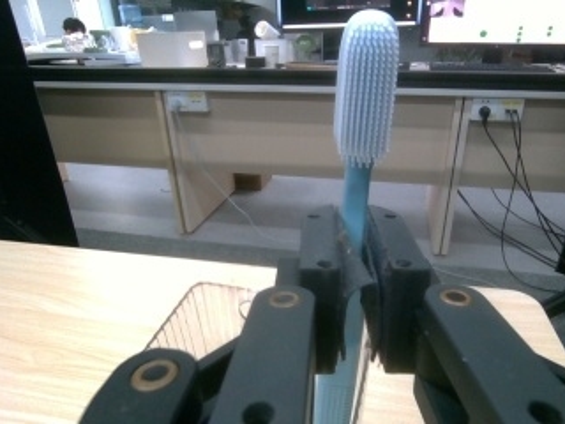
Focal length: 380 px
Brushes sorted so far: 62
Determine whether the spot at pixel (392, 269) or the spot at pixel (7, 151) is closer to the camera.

the spot at pixel (392, 269)

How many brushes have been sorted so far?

62 brushes

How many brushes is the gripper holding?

One

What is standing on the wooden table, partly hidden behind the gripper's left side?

A wire basket

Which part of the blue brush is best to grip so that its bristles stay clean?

Its handle

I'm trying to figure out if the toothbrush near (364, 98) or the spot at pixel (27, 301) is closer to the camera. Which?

the toothbrush near (364, 98)

